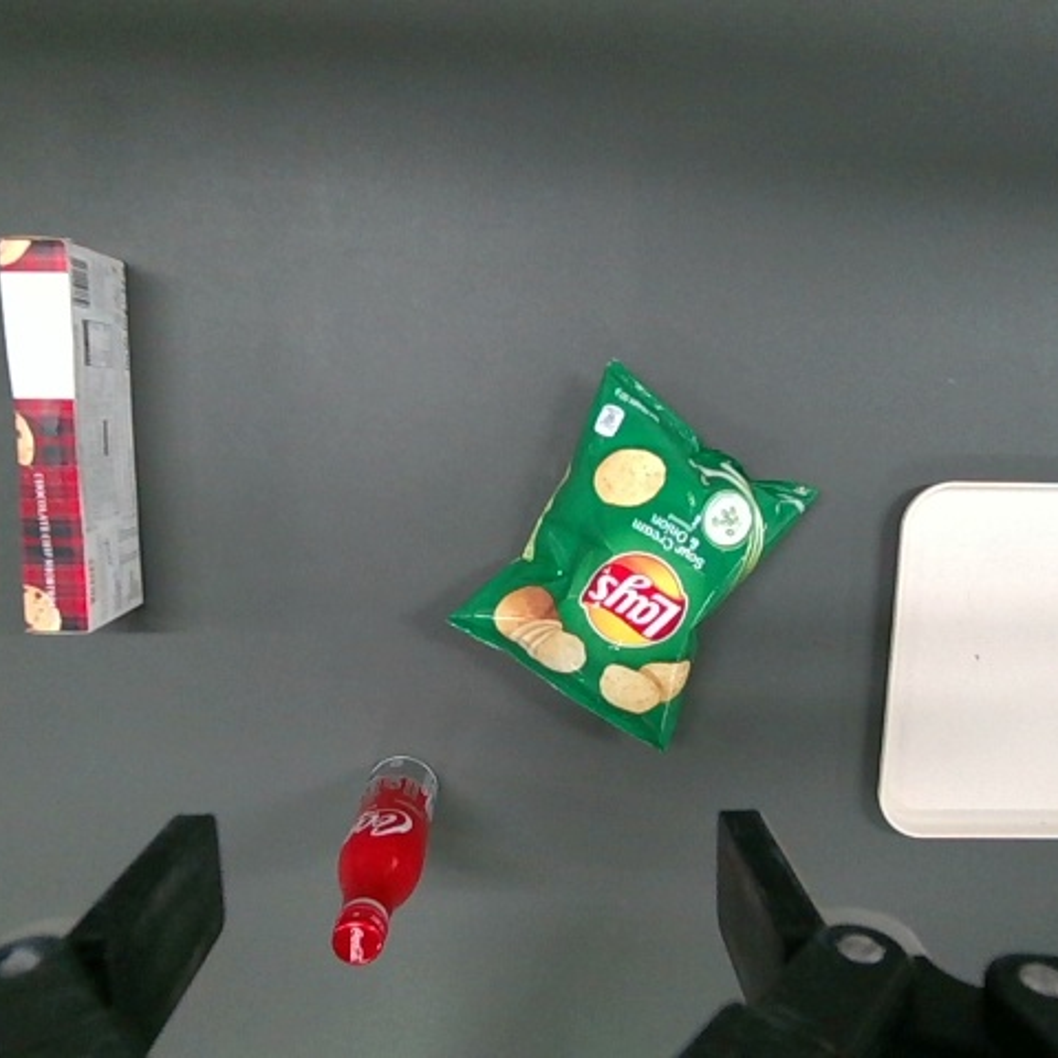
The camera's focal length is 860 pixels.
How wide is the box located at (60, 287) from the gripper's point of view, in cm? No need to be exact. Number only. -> 8
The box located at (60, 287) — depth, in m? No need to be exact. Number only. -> 0.51
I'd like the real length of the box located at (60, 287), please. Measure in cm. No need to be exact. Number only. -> 24
